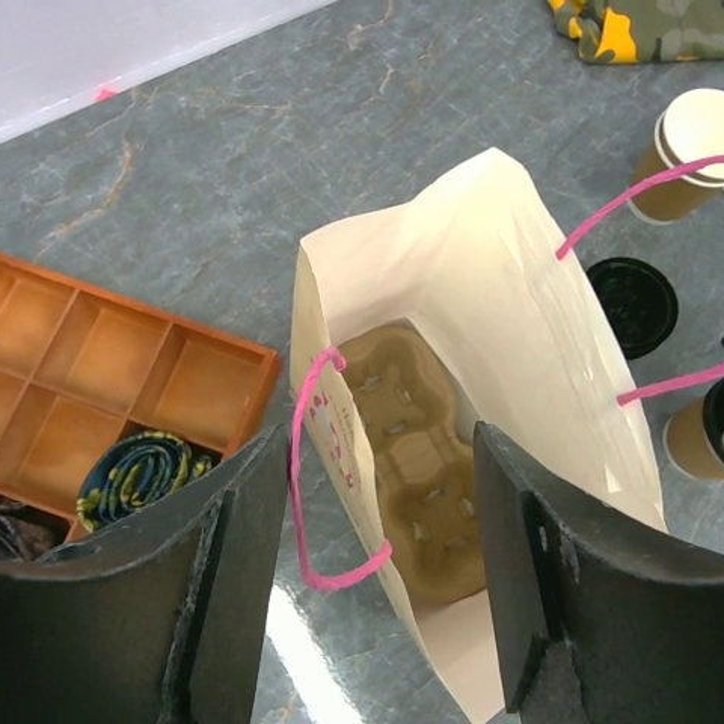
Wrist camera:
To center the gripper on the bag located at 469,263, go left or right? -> right
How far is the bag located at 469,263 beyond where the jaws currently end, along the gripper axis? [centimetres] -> 19.4
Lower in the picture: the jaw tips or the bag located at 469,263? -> The jaw tips
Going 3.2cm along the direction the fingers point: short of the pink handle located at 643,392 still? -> Yep
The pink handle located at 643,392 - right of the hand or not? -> Yep
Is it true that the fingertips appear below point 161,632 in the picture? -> Nope
